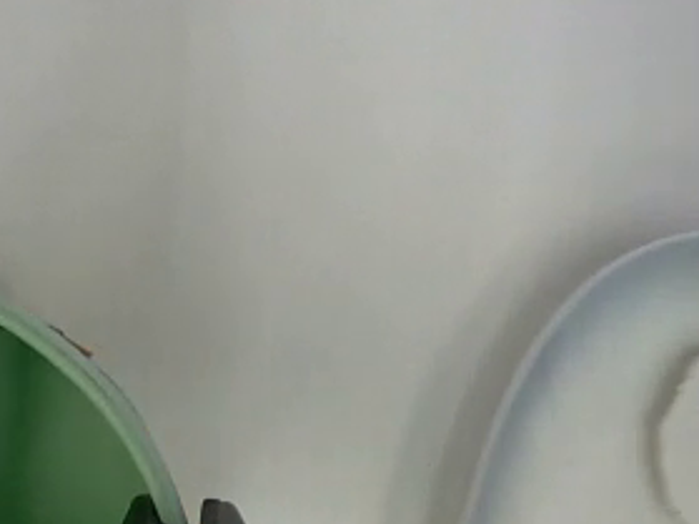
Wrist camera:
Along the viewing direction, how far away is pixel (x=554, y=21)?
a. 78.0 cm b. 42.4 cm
b. 42.4 cm
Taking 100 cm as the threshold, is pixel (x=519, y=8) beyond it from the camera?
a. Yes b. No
b. No
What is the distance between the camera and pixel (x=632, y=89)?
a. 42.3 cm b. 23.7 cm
a. 42.3 cm
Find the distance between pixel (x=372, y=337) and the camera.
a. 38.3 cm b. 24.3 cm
a. 38.3 cm
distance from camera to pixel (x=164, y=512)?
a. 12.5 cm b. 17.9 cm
a. 12.5 cm
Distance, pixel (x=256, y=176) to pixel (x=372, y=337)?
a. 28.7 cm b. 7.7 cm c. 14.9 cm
b. 7.7 cm
